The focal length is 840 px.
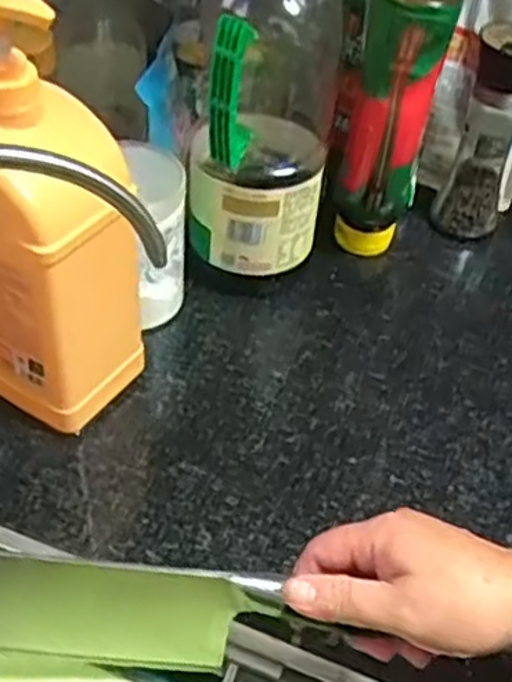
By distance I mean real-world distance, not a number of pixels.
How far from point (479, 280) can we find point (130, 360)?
32.4 cm

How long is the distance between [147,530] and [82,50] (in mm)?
397

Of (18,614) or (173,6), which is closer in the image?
(18,614)

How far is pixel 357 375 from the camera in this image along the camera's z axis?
658mm

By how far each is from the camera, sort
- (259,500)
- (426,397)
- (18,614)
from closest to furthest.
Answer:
(18,614) → (259,500) → (426,397)

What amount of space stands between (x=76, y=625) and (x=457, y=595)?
201 mm

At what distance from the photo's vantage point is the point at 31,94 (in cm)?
46.9

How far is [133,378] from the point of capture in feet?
2.02

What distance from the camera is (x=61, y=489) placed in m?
0.56

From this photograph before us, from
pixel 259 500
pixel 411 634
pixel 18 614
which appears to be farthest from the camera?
pixel 259 500

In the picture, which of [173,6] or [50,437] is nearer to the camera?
[50,437]

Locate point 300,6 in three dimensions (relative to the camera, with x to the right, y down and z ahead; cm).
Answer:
(3.1, -22.9, 58.1)

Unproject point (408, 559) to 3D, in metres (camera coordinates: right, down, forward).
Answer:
(0.071, 0.102, 0.386)

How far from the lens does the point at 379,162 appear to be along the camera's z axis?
0.67 meters

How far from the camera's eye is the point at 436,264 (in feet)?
2.52

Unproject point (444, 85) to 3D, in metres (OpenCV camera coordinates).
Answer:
(0.176, -0.239, 0.790)

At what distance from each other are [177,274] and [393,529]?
319mm

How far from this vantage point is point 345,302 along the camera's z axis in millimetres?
711

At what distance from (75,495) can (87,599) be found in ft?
0.45

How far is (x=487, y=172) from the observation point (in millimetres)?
755

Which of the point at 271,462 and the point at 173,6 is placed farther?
the point at 173,6

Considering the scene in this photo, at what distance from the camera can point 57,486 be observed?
566mm

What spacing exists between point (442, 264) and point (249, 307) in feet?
0.62
